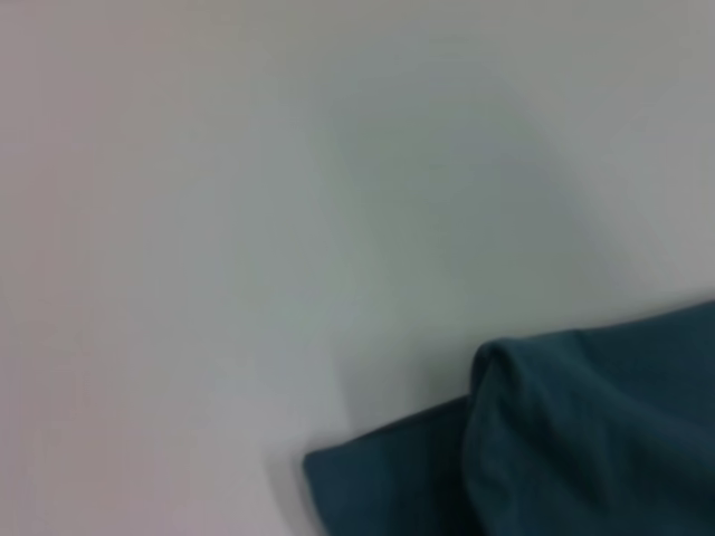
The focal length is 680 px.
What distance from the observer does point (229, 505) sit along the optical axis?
0.206 meters

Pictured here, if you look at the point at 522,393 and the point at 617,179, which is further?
the point at 617,179

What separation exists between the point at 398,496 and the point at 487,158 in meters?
0.159

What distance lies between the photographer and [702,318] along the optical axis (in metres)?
0.276

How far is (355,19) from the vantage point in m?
0.337

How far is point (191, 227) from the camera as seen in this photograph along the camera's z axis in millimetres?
254

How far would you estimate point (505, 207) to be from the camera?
0.292 m

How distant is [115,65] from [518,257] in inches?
7.33

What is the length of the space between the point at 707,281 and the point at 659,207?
0.040m

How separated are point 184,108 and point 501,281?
0.148m

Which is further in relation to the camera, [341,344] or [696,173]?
[696,173]

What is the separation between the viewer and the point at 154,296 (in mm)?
236

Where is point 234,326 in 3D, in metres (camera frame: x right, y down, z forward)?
(-0.040, 0.019, 0.237)

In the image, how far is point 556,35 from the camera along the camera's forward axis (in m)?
0.364

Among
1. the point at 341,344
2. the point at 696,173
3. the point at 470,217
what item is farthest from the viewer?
the point at 696,173

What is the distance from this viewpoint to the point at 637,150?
1.079 ft

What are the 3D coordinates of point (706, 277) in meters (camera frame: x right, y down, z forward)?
(0.153, 0.002, 0.295)

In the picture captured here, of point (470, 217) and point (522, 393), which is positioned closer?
point (522, 393)

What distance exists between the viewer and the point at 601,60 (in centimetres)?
36.1

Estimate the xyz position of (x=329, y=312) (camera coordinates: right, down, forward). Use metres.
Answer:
(-0.008, 0.014, 0.248)

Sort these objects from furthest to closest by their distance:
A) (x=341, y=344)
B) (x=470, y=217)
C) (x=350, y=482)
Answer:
(x=470, y=217) > (x=341, y=344) > (x=350, y=482)

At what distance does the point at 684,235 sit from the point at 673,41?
5.54 inches

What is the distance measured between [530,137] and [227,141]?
140 millimetres
